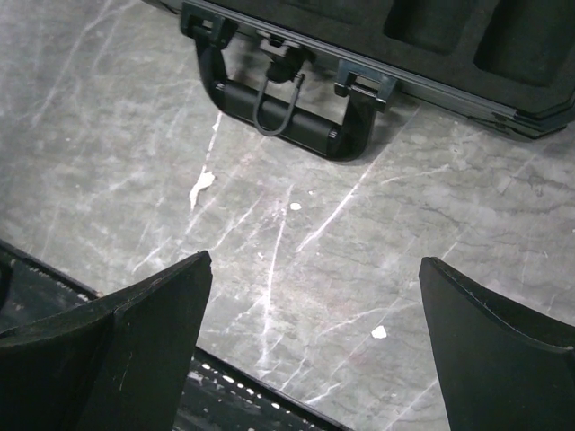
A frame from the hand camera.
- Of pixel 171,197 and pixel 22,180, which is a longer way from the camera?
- Pixel 22,180
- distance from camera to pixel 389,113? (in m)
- 0.259 m
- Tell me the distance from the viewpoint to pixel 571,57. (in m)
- 0.173 m
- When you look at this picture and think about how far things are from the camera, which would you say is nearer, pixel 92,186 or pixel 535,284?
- Pixel 535,284
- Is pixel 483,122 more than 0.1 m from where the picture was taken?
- Yes
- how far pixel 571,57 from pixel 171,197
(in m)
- 0.288 m
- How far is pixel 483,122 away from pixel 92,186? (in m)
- 0.326 m
